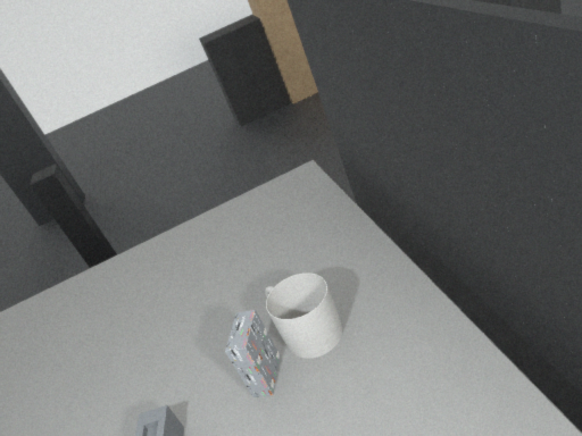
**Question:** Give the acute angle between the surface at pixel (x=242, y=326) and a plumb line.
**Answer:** Approx. 90 degrees.

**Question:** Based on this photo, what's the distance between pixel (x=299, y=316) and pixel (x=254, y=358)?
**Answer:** Approx. 146 mm.

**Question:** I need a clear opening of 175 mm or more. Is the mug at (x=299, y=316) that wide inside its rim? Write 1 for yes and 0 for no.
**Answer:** 0

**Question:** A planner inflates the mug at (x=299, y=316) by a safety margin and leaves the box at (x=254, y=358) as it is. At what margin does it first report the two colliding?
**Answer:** Approx. 14 mm.

